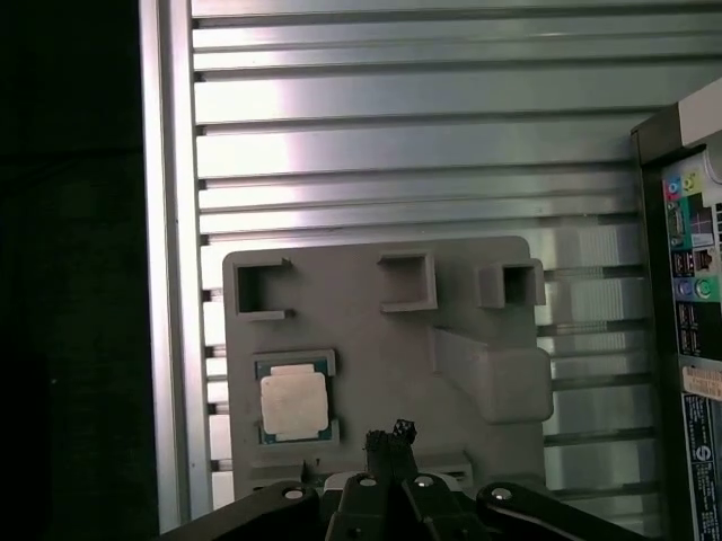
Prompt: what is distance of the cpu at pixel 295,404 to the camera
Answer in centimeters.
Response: 29.4 cm.

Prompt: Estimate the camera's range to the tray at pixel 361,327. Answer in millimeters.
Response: 313 mm.

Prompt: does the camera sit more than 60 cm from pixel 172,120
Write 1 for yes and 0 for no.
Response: 0

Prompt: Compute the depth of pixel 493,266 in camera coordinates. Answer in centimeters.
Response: 28.2 cm.

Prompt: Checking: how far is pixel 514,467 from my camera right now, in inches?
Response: 12.4 in.

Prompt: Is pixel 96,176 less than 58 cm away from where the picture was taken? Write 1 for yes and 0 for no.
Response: 0

